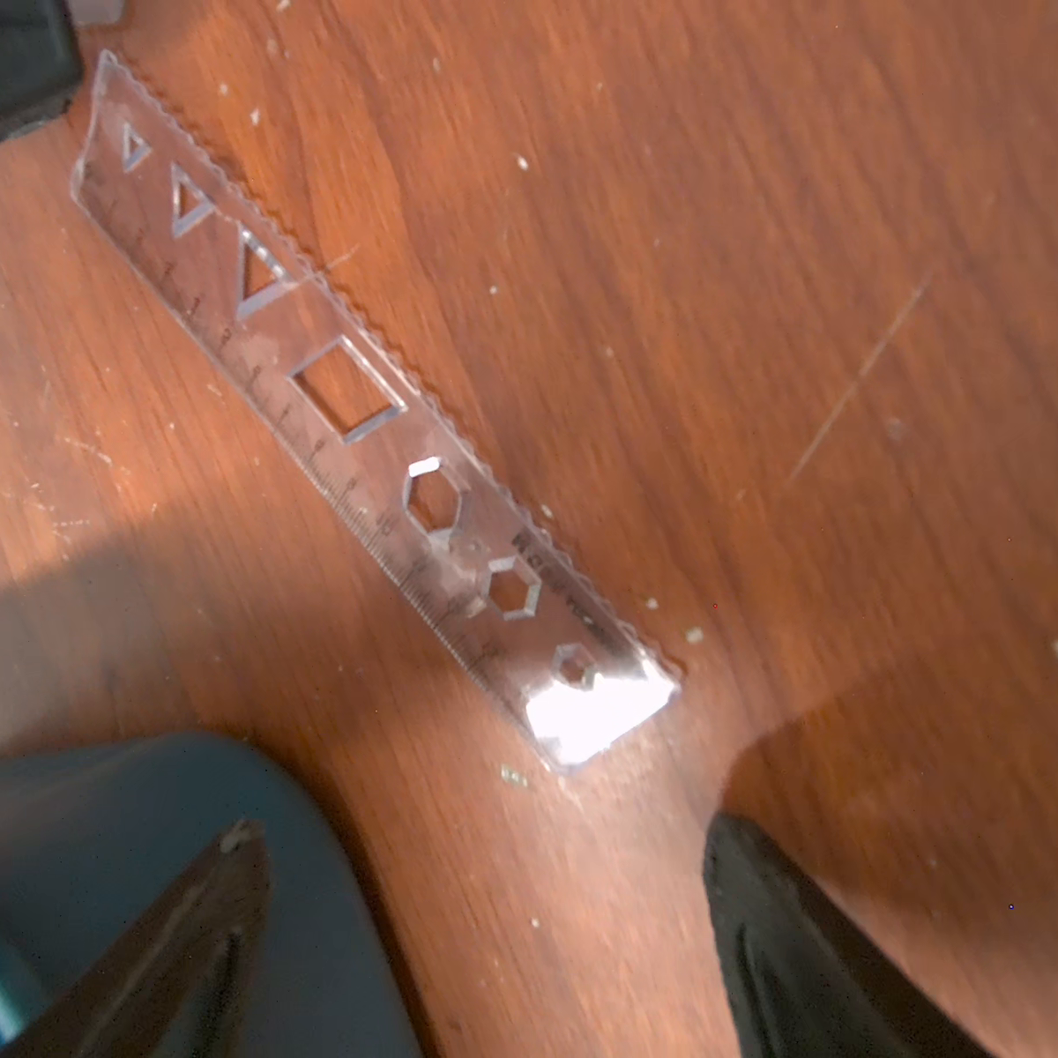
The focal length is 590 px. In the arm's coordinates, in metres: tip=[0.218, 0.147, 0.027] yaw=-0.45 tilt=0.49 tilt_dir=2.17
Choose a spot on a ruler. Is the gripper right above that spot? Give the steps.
Ruler: pixel (540, 641)
Spot straight below the gripper: (547, 784)
Offset right in the image ≈ -0.002 m
Offset up in the image ≈ 0.027 m
Image right, in the arm's axes = (cos(yaw), sin(yaw)) = (cos(-0.45), sin(-0.45)) = (0.900, -0.435)
Image up, in the arm's axes = (-sin(yaw), cos(yaw)) = (0.435, 0.900)
Move = offset right × image right + offset up × image up = -0.002 × (0.900, -0.435) + 0.027 × (0.435, 0.900) = (0.010, 0.025) m
Target = tip + move = (0.218, 0.147) + (0.010, 0.025) = (0.228, 0.172) m
Length of the move = √(0.010² + 0.025²) = 0.027 m
Lined up (within 0.02 m)? 0.027 ≥ 0.02, so no
